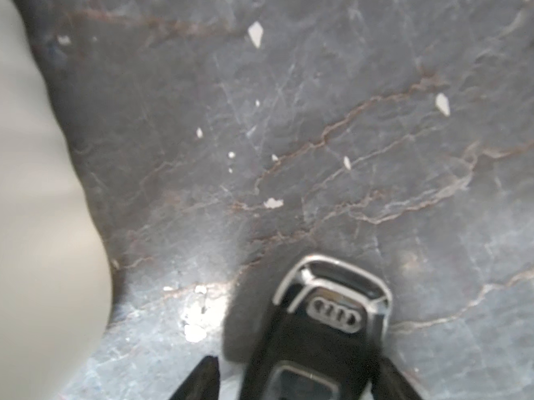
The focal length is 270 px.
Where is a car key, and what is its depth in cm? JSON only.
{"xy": [317, 351], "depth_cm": 8.9}
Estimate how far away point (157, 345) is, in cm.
10.2
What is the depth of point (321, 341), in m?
0.089
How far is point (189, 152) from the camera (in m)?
0.087
